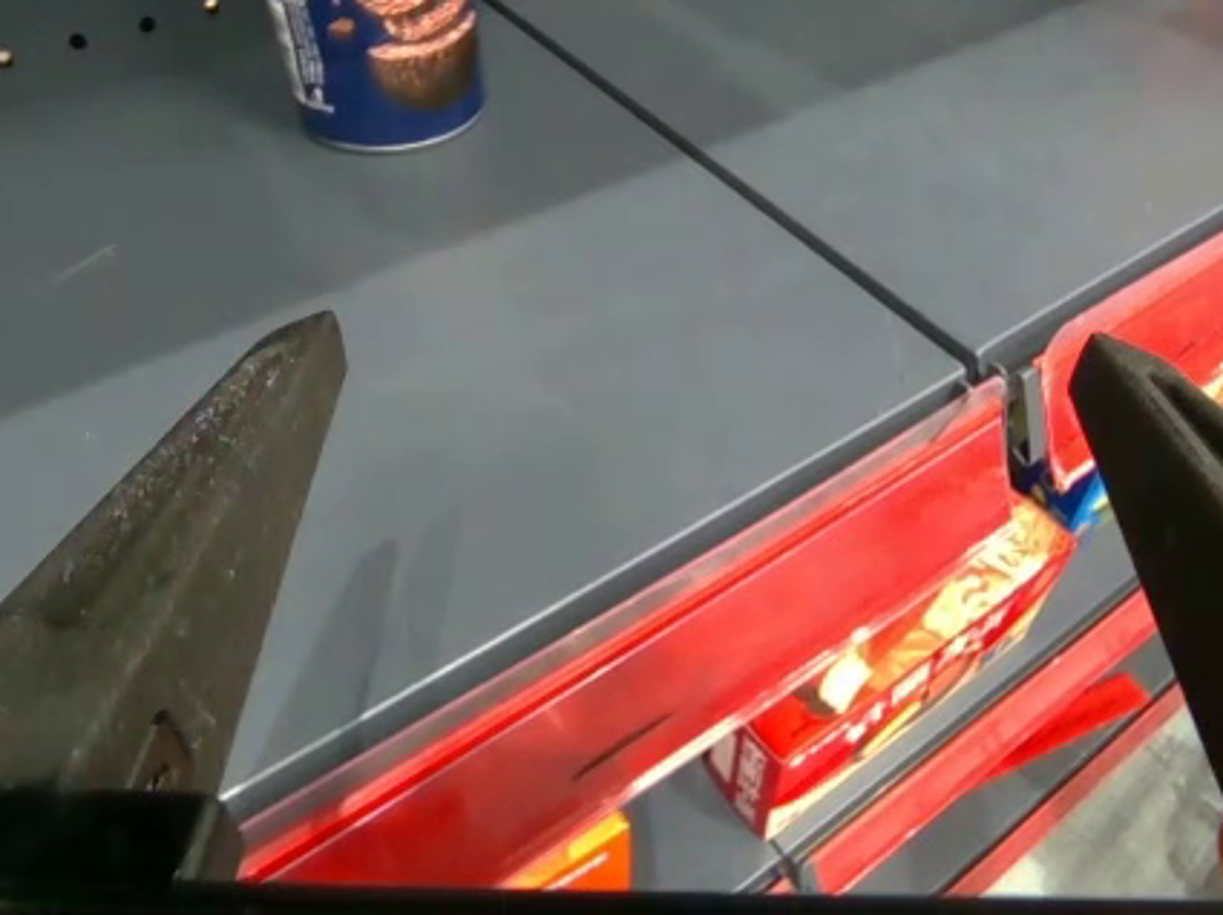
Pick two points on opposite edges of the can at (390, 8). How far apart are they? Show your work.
Actual size ≈ 6.3 cm
Edges: (273, 18), (477, 1)
Size in pixels = √((477 − 273)² + (18 − 1)²) = 205 px
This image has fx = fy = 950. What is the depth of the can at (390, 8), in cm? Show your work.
Distance = focal length × actual size ÷ size in pixels = 950 × 6.3 ÷ 205 = 29.2 cm
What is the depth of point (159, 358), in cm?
24.0
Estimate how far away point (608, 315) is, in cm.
25.8
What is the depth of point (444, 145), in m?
0.311
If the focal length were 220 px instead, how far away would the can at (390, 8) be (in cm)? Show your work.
Distance = focal length × actual size ÷ size in pixels = 220 × 6.3 ÷ 205 = 6.8 cm
